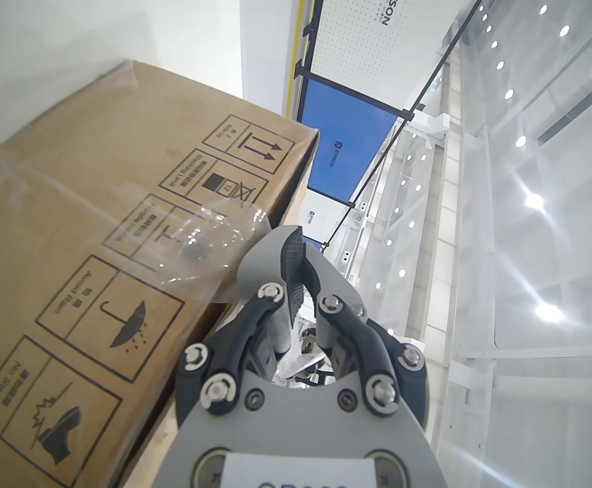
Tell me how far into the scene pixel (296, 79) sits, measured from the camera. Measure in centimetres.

It's about 207 centimetres away.

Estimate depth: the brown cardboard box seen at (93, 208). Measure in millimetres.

Close to 100 millimetres.

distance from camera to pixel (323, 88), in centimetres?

The depth is 204 centimetres.

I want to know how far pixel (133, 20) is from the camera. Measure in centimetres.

15 centimetres, roughly.

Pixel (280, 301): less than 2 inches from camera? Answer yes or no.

No

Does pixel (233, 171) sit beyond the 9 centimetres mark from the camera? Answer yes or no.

Yes

